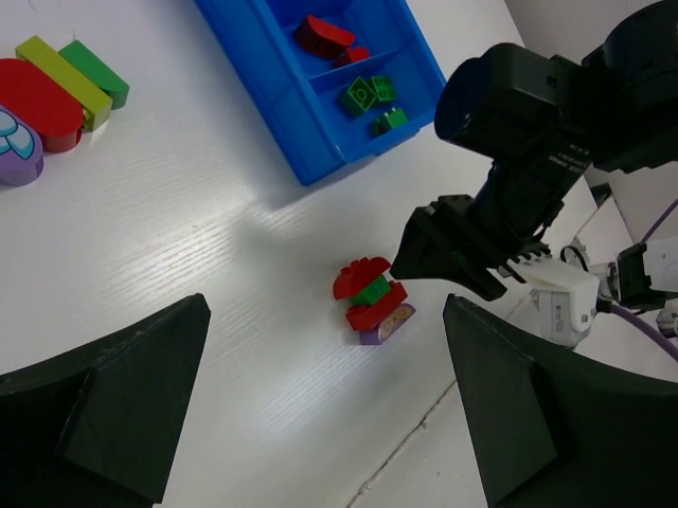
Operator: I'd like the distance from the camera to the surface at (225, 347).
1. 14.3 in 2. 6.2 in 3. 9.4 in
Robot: 1. 14.3 in
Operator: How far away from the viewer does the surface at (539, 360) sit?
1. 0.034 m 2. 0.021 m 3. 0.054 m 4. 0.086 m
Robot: 4. 0.086 m
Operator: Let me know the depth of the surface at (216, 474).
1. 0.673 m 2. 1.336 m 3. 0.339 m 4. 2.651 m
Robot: 3. 0.339 m
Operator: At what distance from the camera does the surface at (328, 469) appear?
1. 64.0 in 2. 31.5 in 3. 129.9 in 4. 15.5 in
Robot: 4. 15.5 in
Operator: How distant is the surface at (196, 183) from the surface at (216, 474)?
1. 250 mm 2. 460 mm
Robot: 1. 250 mm
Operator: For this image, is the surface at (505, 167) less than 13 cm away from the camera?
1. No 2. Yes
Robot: 1. No
